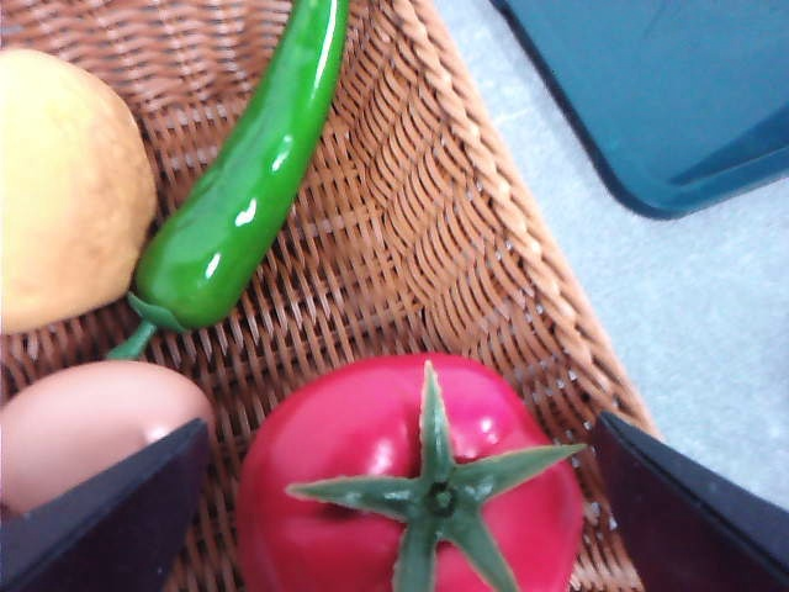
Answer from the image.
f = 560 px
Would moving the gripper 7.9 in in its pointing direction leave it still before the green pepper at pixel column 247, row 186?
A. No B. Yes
A
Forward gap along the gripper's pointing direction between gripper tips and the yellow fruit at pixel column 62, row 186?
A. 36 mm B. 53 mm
B
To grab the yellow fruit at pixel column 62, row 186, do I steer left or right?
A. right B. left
B
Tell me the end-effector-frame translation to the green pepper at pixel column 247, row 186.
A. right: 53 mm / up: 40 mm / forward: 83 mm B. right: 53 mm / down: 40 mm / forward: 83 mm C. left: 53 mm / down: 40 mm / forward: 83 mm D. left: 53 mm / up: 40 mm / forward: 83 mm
D
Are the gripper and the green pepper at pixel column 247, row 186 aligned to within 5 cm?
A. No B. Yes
A
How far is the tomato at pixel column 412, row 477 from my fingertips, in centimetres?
1.0 cm
